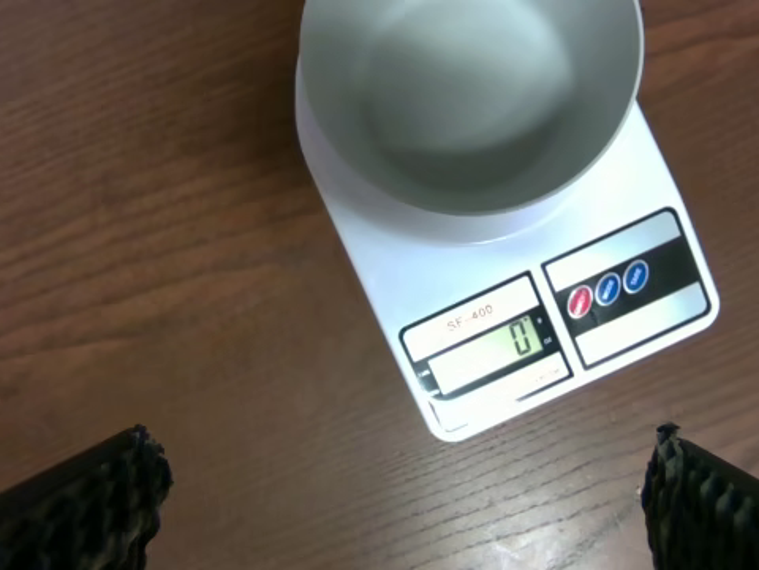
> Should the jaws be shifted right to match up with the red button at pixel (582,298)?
Yes
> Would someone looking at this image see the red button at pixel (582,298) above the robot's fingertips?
Yes
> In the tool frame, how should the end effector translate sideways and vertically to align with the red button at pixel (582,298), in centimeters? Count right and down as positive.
[8.2, 3.9]
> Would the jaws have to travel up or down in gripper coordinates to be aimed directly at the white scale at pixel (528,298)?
down
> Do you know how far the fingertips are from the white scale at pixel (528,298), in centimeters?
15.8
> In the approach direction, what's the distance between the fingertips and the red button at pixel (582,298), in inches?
5.6
